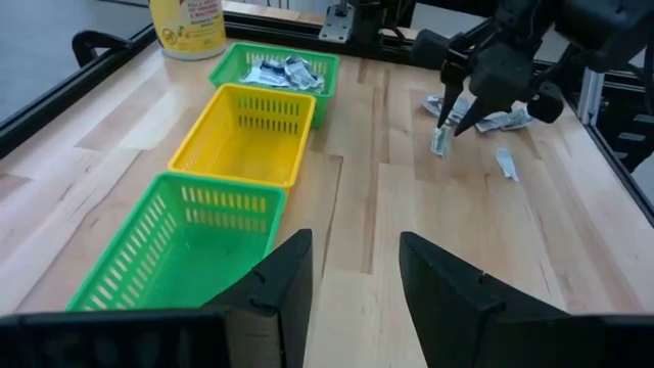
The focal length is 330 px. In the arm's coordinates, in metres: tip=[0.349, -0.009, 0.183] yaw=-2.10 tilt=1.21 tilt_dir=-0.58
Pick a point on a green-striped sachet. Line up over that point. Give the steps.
Green-striped sachet: at (440, 140)
Going straight down, the gripper lands: below the image
Gap right in the image ~ 0.154 m
Gap up in the image ~ 0.301 m
Image right, in the arm's axes = (cos(yaw), sin(yaw)) = (cos(-2.10), sin(-2.10)) = (-0.505, -0.863)
Image up, in the arm's axes = (-sin(yaw), cos(yaw)) = (0.863, -0.505)
Move = gap right * image right + gap up * image up = 0.154 * (-0.505, -0.863) + 0.301 * (0.863, -0.505) = (0.182, -0.285) m
New position = tip + move = (0.349, -0.009) + (0.182, -0.285) = (0.531, -0.294) m
Distance to move = sqrt(0.182**2 + (-0.285)**2) = 0.338 m
Already lined up (within 0.02 m)? 0.338 >= 0.02, so no
